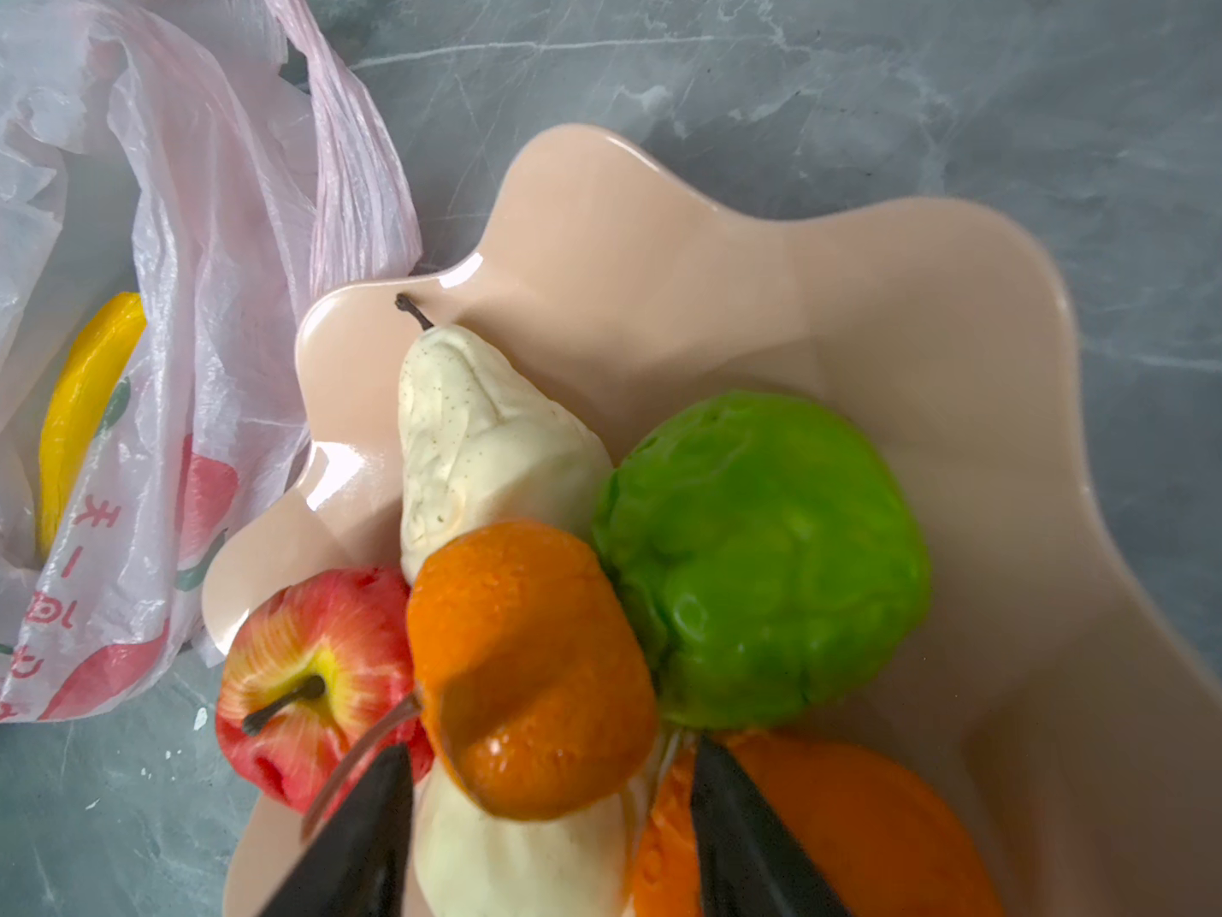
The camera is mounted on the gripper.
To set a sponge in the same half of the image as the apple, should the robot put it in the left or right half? Left.
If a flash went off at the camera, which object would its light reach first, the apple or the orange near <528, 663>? The orange.
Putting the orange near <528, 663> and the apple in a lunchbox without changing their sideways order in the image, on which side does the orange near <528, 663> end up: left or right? Right.
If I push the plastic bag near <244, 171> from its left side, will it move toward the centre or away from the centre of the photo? Toward the centre.
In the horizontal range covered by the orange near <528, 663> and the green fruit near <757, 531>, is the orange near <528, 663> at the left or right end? Left.
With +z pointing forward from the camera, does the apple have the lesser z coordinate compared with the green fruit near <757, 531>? No.
